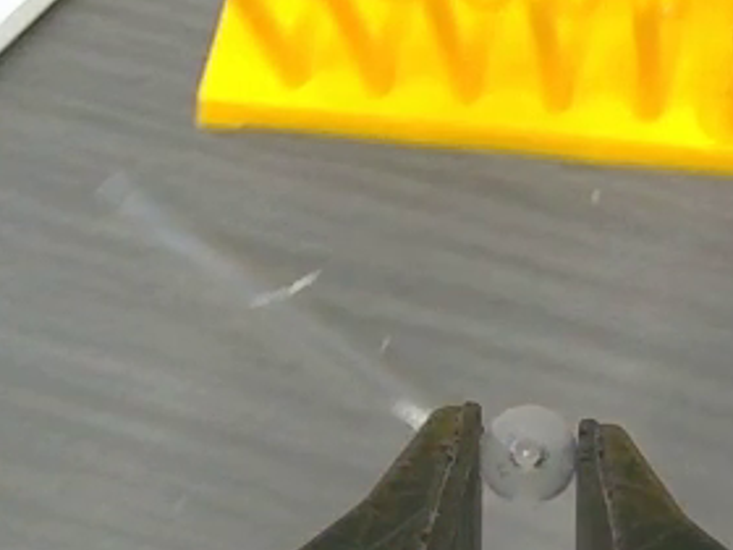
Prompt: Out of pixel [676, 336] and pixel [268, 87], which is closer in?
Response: pixel [676, 336]

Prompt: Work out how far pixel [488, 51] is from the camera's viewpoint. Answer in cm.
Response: around 40.1 cm

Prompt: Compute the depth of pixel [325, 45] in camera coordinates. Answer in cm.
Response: around 41.8 cm

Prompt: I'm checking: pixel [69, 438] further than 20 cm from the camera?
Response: yes

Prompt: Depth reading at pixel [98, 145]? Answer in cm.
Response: around 44.5 cm

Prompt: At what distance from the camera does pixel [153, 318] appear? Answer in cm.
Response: around 41.4 cm

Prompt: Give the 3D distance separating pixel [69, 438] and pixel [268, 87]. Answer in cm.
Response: around 14.0 cm

